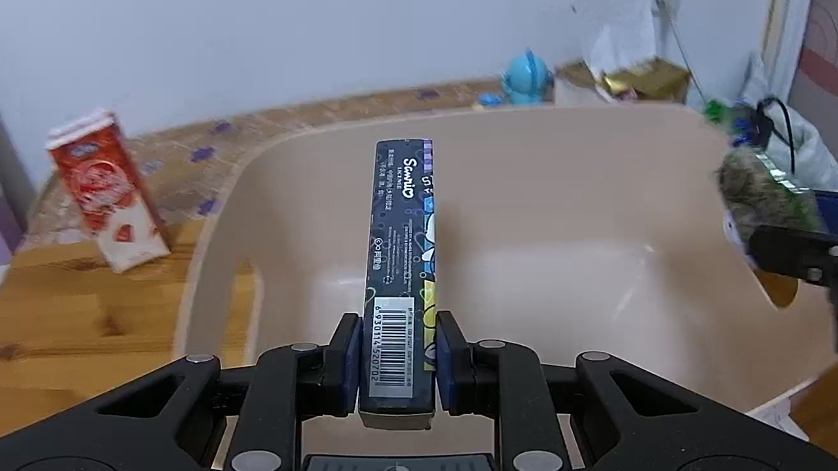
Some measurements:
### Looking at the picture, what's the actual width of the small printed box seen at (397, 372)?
2.0 centimeters

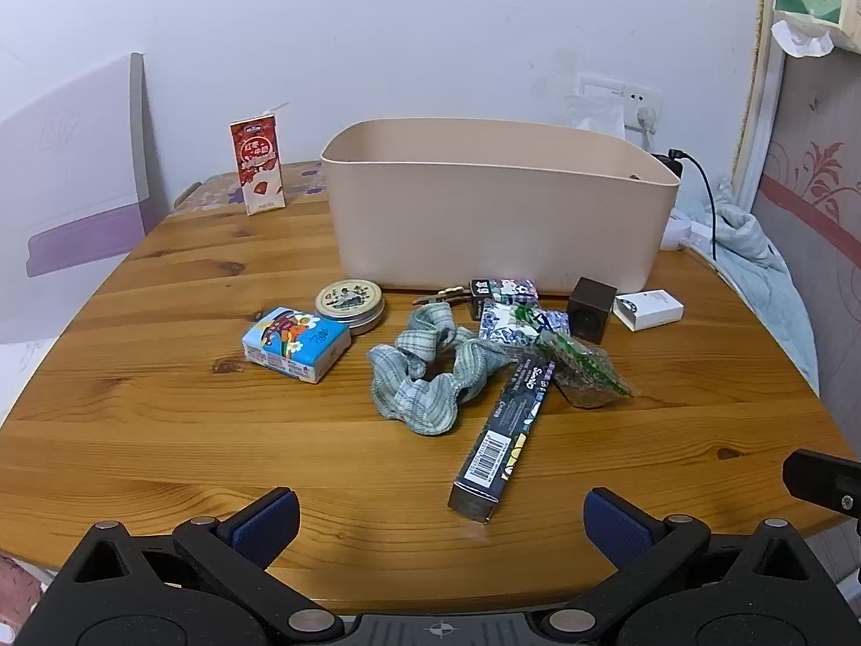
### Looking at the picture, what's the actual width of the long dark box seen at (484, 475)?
2.3 centimeters

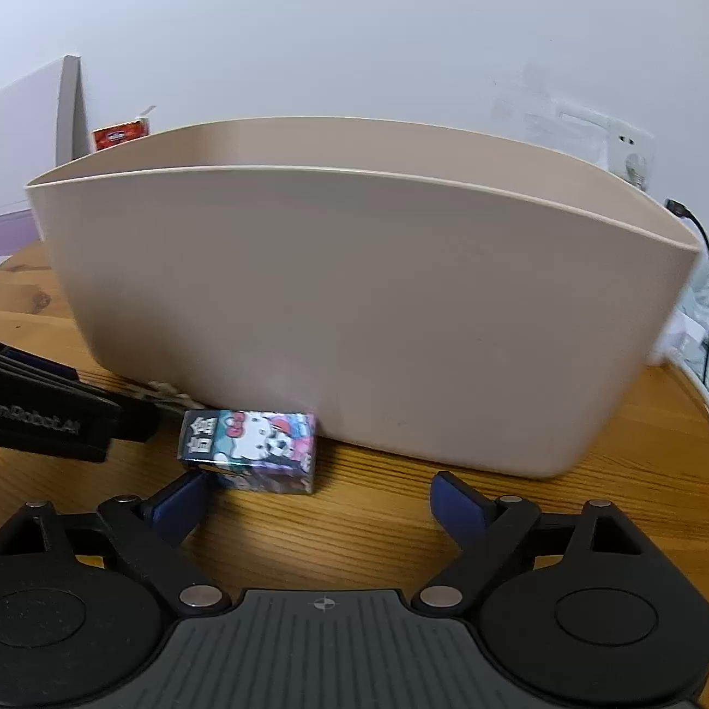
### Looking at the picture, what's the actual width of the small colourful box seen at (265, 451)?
3.2 centimeters

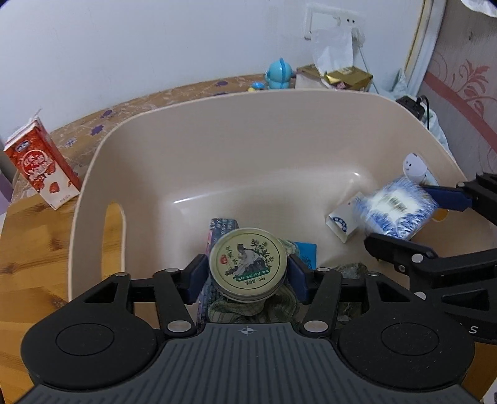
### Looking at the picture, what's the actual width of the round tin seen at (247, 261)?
4.7 centimeters

